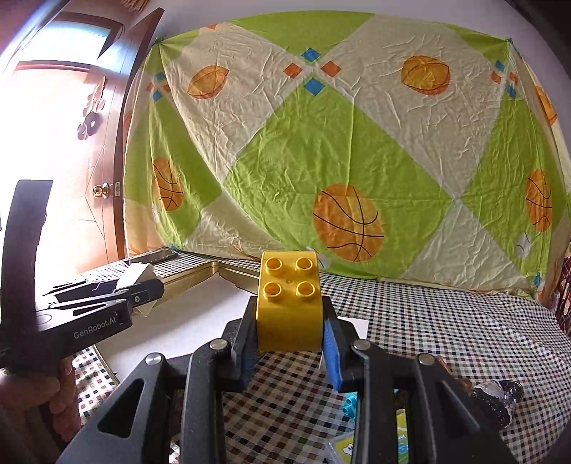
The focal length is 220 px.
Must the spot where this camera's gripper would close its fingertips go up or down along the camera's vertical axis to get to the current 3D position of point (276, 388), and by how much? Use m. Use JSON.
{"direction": "down", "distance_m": 0.110}

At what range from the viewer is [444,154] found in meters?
0.345

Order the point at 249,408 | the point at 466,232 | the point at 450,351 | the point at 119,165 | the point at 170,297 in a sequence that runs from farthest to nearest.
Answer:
the point at 119,165 > the point at 466,232 > the point at 170,297 > the point at 450,351 > the point at 249,408

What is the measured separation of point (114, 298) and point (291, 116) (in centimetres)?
46.3

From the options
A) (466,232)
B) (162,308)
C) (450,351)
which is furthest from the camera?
(466,232)

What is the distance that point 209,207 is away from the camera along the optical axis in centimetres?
55.5

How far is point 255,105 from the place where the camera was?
43.8 centimetres

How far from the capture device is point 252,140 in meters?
0.461

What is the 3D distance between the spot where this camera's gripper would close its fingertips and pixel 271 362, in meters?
0.144

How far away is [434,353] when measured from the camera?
8.83 inches

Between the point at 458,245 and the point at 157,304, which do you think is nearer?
the point at 157,304

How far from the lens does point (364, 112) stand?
0.379 metres

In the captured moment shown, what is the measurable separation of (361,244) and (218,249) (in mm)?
372

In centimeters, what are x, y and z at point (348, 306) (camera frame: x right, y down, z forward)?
(10.7, 10.7, 36.8)

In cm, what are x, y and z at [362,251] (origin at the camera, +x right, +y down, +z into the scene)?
(15.7, 1.1, 44.4)

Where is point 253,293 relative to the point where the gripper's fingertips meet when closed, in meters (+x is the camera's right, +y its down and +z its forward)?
(-0.065, 0.051, 0.261)

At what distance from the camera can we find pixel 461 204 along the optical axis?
35.4 cm

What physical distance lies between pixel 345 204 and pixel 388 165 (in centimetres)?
12.3

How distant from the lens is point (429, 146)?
35.3 cm

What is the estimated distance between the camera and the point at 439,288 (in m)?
0.415

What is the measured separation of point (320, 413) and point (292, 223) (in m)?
0.383

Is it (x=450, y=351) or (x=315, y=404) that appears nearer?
(x=315, y=404)

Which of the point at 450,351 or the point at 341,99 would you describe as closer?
the point at 450,351

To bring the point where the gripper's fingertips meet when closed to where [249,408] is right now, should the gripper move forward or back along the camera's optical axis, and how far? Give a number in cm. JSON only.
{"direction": "forward", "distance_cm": 3.2}

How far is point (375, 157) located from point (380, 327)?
321mm

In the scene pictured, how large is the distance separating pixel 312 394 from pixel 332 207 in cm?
35.4

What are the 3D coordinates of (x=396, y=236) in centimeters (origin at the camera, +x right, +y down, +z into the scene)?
(22.4, -1.9, 41.6)
